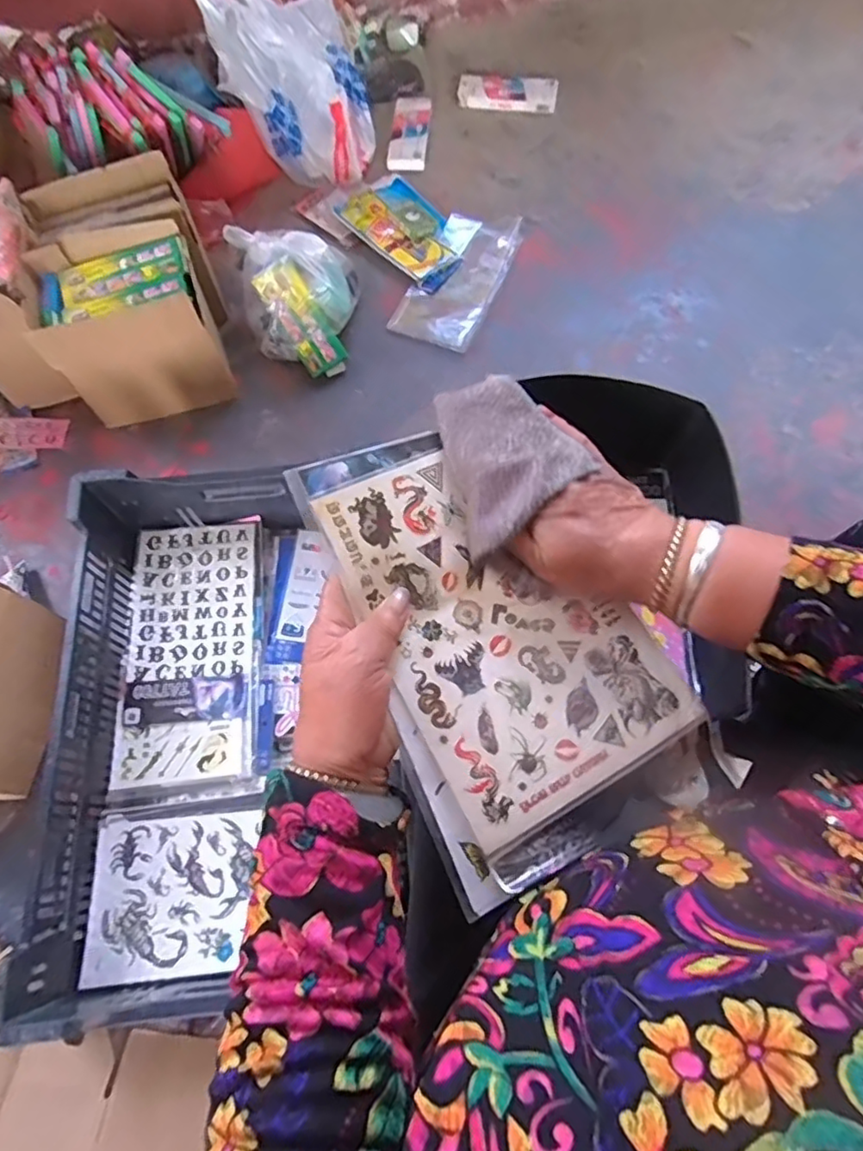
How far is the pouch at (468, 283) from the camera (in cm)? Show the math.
Edge pixels: (520, 217), (447, 349)
Real size ≈ 28.3 cm
Size in the image = √((520 - 447)² + (349 - 217)²) = 151 px
Focal length ≈ 610 px
Distance = focal length · real size / size in the image = 610 · 28.3 / 151 = 114.3 cm
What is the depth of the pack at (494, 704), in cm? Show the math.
Edge pixels: (422, 432), (598, 845)
Real size ≈ 27.4 cm
Size in the image = √((598 - 422)² + (845 - 432)²) = 449 px
Distance = focal length · real size / size in the image = 610 · 27.4 / 449 = 37.2 cm
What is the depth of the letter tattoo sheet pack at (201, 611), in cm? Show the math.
Edge pixels: (192, 526), (192, 722)
Real size ≈ 26.5 cm
Size in the image = 722 - 526 = 196 px
Distance = focal length · real size / size in the image = 610 · 26.5 / 196 = 82.5 cm
